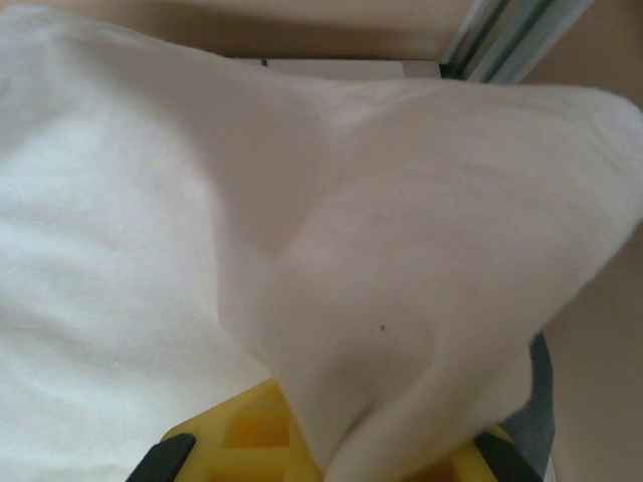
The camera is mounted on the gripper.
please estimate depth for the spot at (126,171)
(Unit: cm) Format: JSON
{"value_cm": 15.9}
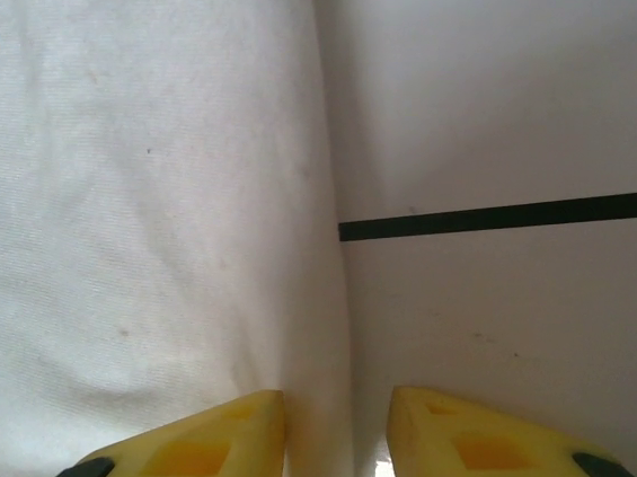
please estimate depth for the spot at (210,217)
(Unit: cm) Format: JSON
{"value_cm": 10.2}
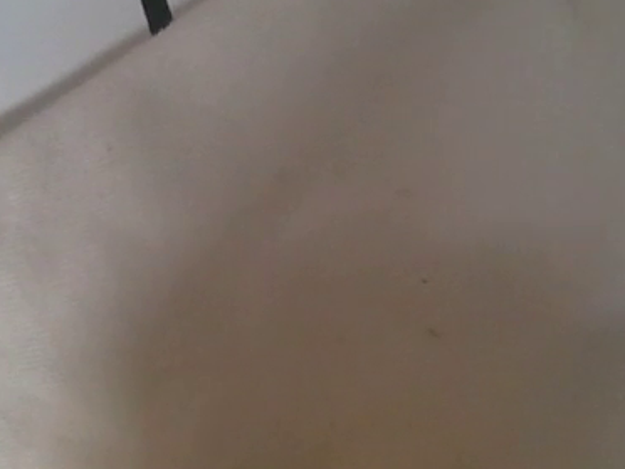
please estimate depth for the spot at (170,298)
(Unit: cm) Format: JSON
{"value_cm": 9.7}
